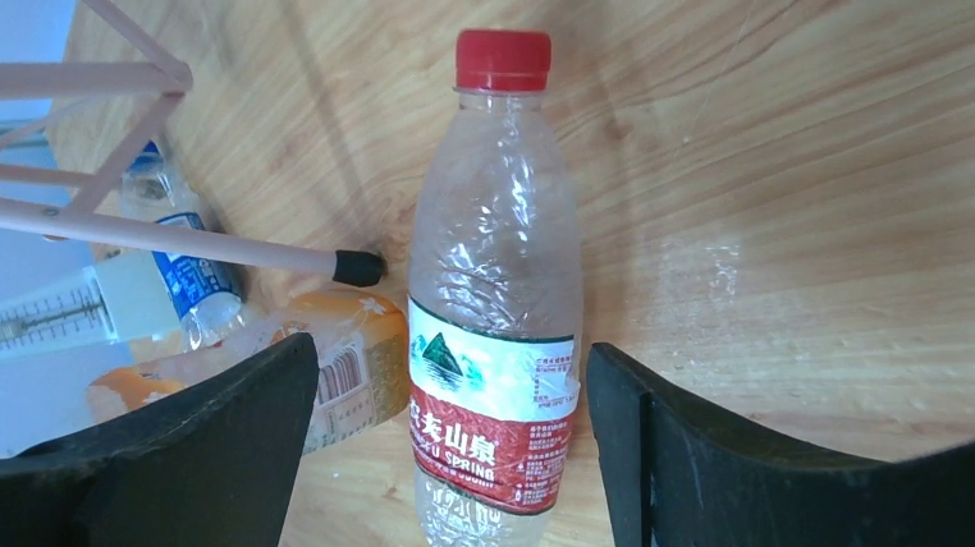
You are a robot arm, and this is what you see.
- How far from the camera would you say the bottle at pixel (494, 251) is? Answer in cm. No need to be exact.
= 19
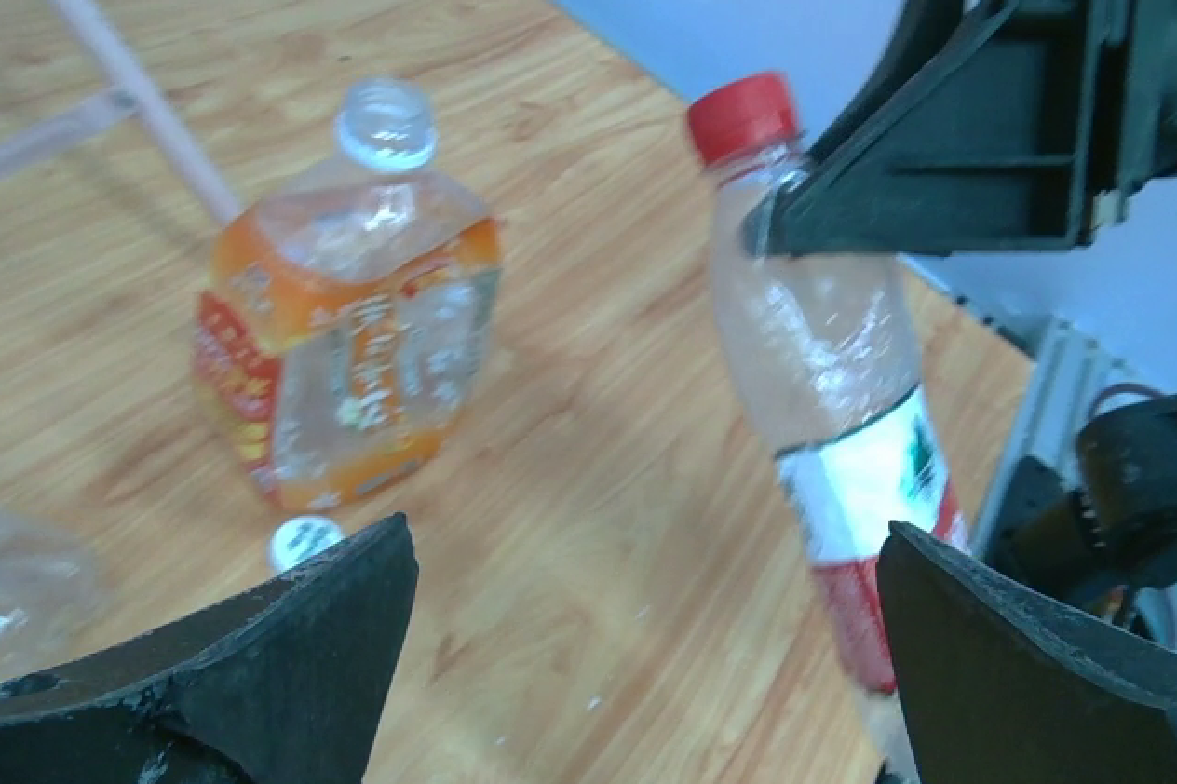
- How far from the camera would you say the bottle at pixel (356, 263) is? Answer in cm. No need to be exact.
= 28
